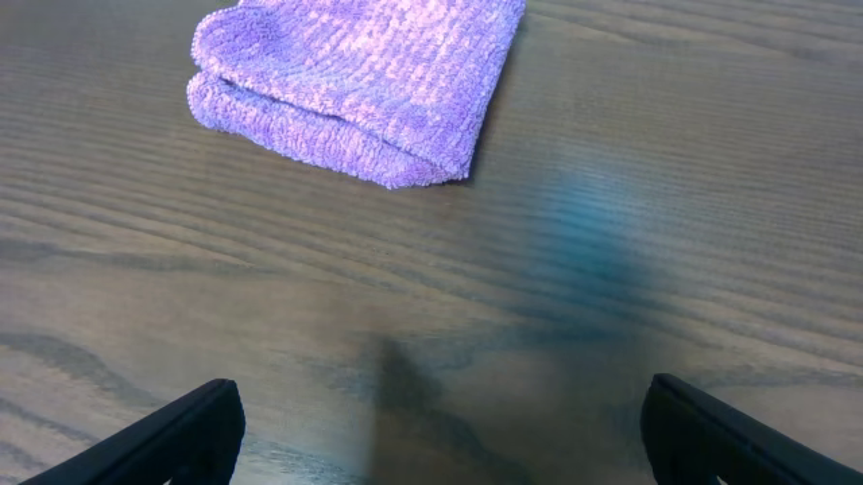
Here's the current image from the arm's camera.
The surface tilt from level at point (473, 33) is 15°.
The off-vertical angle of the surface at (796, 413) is 90°.
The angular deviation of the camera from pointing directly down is 27°.
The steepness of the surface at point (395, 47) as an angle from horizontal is 11°.
